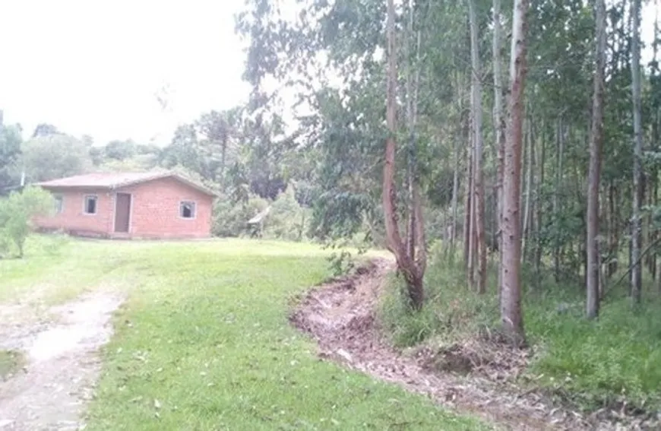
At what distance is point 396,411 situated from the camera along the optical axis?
5.94 m

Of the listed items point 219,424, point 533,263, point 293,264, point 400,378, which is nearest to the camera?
point 219,424

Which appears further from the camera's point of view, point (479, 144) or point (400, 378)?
point (479, 144)

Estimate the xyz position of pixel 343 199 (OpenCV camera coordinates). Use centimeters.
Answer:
(23, -27, 1048)

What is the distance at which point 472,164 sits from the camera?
12914 mm

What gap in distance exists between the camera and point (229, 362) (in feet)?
24.5

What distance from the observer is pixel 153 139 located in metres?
60.1

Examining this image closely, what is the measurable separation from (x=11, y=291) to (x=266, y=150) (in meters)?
6.61

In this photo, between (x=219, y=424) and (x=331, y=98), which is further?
(x=331, y=98)

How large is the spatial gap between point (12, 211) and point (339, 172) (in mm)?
13911

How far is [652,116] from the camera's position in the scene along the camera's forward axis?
13180 millimetres

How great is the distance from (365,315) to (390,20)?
5453mm

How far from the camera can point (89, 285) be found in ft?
47.3

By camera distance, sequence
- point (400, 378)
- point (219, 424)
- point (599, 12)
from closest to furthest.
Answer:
point (219, 424), point (400, 378), point (599, 12)

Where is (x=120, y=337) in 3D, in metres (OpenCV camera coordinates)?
(-3.16, 1.83, 9.25)

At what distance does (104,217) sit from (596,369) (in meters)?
26.2

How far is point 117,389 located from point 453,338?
4.57 m

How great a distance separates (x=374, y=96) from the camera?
11.1 meters

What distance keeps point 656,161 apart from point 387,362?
4.58 m

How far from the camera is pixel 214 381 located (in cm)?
666

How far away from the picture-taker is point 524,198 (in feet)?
52.3

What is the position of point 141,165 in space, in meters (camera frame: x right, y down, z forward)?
(-14.65, -3.89, 47.78)

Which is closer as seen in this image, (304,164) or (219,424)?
(219,424)
